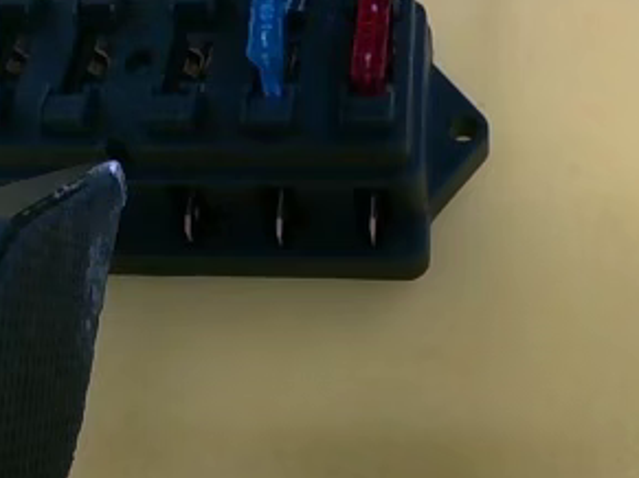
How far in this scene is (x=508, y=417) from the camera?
0.431 feet

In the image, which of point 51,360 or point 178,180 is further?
point 178,180

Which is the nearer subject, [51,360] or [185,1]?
[51,360]

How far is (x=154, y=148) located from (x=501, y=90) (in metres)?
0.07

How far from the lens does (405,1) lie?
134 mm

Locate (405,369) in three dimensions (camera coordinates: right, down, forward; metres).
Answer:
(0.013, 0.020, 0.138)

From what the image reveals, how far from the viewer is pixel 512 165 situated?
0.15m

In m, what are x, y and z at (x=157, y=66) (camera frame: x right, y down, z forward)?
(-0.026, -0.028, 0.137)

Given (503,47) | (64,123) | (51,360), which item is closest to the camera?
(51,360)

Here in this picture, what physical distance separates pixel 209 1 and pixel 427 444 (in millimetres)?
77

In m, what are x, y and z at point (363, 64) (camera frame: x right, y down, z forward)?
(0.007, -0.026, 0.126)

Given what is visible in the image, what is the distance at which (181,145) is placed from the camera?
130 millimetres

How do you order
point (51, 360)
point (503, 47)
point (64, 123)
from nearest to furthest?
1. point (51, 360)
2. point (64, 123)
3. point (503, 47)

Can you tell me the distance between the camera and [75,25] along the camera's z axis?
14.3 cm

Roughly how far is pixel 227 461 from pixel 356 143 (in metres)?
0.05

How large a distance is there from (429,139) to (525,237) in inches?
0.91

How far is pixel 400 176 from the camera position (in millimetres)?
130

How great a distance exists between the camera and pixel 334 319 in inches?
5.64

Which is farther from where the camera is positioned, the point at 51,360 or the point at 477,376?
the point at 477,376

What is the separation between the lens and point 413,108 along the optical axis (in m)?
0.13

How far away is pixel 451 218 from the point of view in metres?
0.15

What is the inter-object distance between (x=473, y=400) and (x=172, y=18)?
0.08 metres

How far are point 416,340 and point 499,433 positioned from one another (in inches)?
0.74
